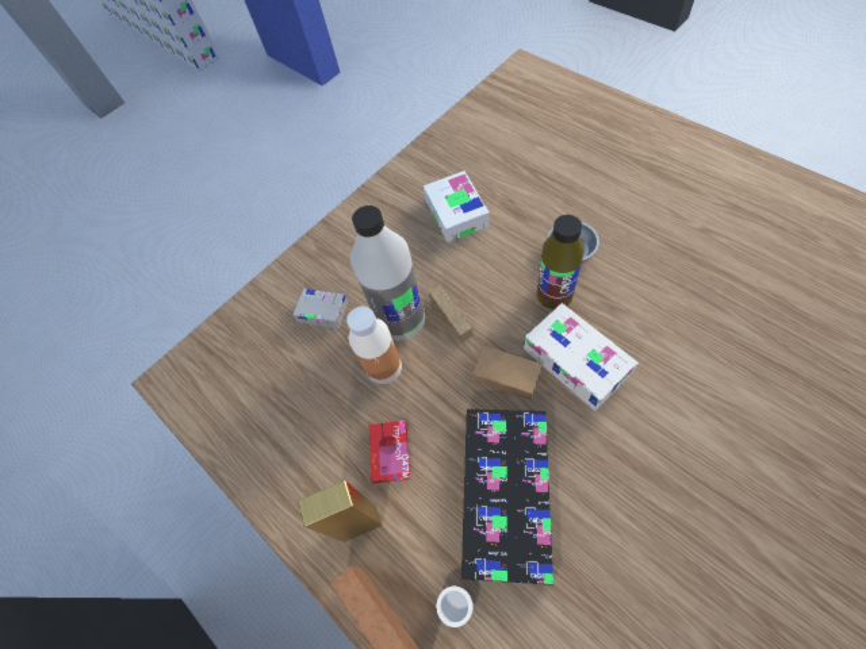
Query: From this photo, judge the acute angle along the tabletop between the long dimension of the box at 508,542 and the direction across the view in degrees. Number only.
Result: 86
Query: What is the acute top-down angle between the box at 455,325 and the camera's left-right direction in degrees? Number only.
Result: 59
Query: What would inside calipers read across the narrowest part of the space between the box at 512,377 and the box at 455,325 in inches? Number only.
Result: 1.0
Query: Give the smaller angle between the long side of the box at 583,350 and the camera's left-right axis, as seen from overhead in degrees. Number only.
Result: 48
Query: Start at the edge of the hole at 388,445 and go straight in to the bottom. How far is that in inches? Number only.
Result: 0.3
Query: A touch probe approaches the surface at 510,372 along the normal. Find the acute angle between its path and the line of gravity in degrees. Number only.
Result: 0
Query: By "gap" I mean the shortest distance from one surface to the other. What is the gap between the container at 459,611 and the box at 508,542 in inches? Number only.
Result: 0.3
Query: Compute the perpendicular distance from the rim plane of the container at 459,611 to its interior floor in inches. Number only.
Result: 0.6
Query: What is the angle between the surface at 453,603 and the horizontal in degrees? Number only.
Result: 0
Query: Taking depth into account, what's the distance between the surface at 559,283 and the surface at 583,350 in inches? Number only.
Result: 3.4
